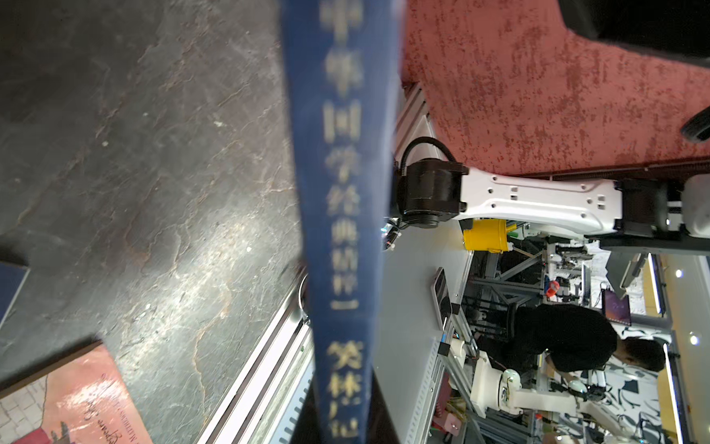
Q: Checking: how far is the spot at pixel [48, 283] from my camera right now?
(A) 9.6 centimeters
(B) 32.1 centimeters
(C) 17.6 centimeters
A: (C)
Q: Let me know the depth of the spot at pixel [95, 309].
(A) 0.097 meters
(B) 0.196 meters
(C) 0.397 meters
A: (B)
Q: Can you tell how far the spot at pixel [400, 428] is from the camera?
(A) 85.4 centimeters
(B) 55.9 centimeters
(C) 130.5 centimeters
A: (B)
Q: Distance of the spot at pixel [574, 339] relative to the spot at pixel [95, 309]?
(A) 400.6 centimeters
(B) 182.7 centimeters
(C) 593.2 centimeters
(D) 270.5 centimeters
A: (D)
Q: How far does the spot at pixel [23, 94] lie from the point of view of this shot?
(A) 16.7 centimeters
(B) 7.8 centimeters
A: (A)
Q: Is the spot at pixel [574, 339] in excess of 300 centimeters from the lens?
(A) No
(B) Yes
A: (A)
